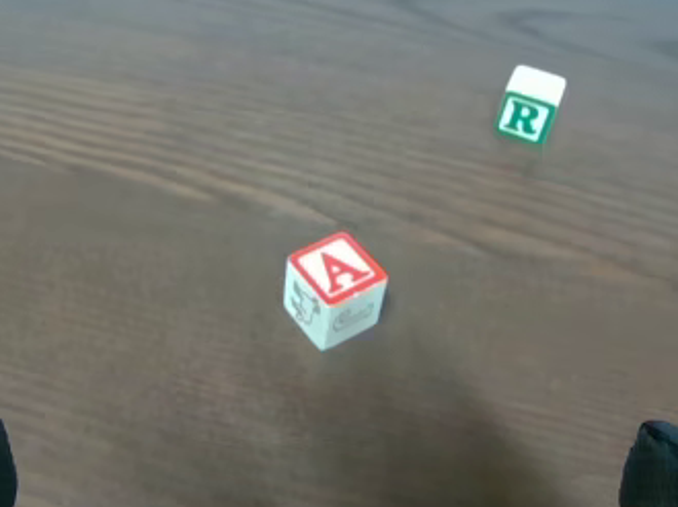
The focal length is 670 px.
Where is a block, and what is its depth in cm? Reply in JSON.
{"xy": [337, 278], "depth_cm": 26.2}
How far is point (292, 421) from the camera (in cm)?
24.9
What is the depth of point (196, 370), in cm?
26.1
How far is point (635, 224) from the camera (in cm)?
34.4
